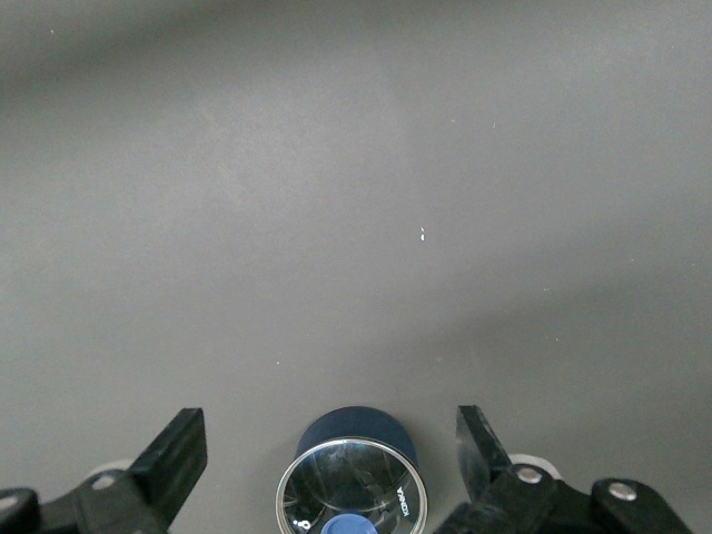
Looking at this photo, what's the depth of point (368, 478)? Reply in plain English.
Answer:
Point (368, 478) appears at a camera distance of 19.9 inches.
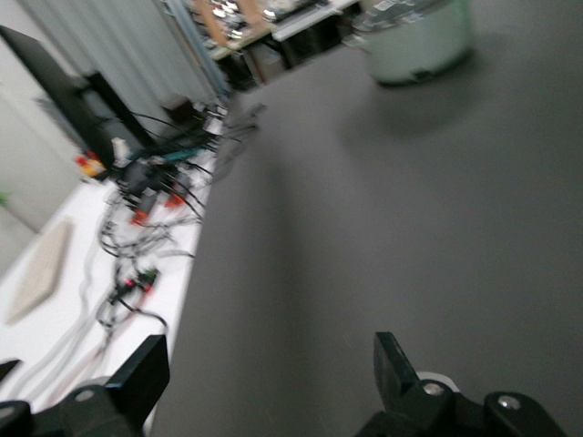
Looking at this photo, what's the depth of point (242, 400)? Reply in plain English.
Answer:
Point (242, 400) appears at a camera distance of 15.2 inches.
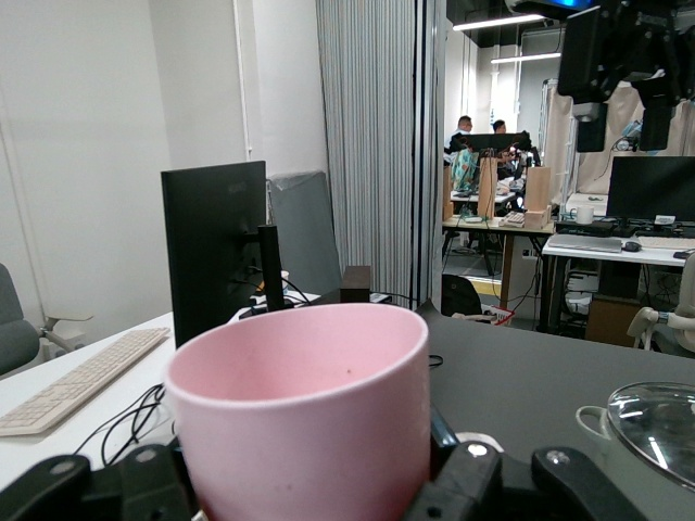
Looking at this photo, what's the depth of point (604, 449)? Reply in plain English.
Answer:
Point (604, 449) appears at a camera distance of 21.2 inches.
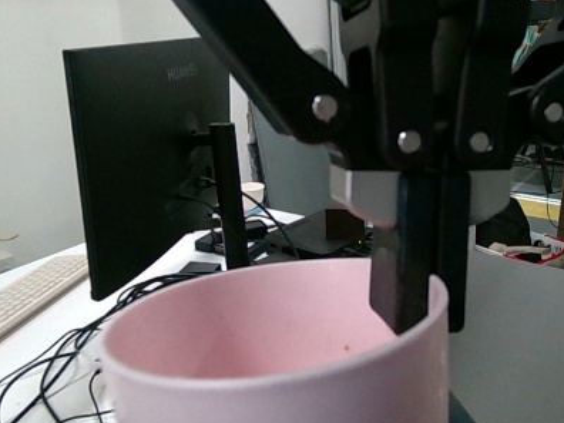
Looking at this photo, what's the depth of point (26, 361)? Reply in plain English.
Answer:
Point (26, 361) appears at a camera distance of 35.4 inches.
